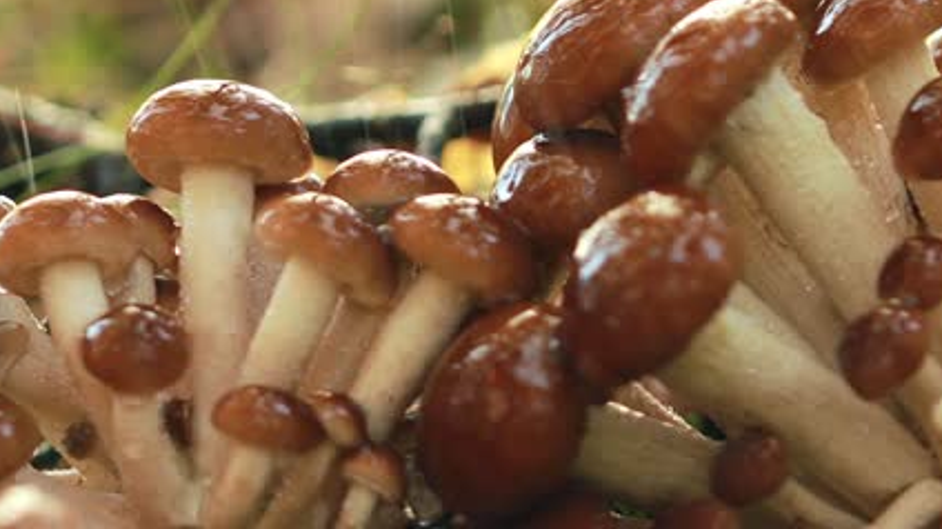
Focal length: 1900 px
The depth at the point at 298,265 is 12 inches.
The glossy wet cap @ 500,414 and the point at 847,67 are 3 inches apart.
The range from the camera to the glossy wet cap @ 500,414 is 11 inches.
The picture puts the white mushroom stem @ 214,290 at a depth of 13 inches.
